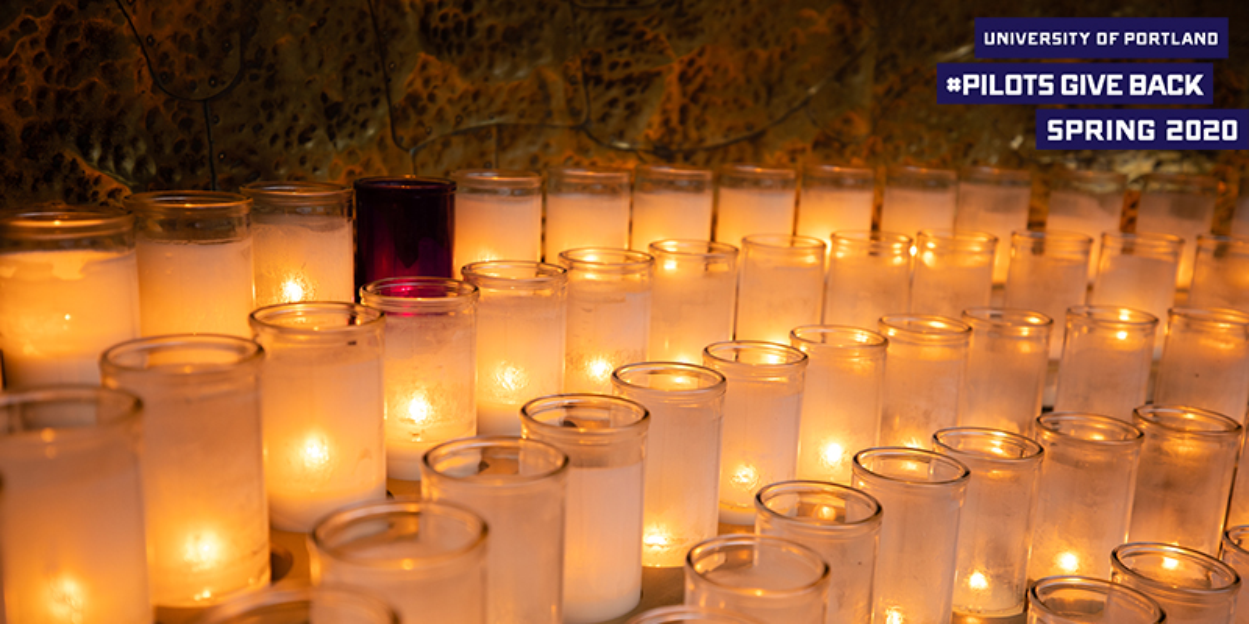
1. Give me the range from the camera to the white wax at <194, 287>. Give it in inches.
28.1 in from the camera.
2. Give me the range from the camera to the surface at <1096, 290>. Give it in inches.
41.7 in from the camera.
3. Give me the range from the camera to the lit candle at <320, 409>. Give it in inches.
26.6 in from the camera.
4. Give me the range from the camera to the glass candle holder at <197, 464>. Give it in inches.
24.2 in from the camera.
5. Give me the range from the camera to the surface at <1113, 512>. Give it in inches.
31.3 in from the camera.
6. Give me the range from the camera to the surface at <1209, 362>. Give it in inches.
37.5 in from the camera.
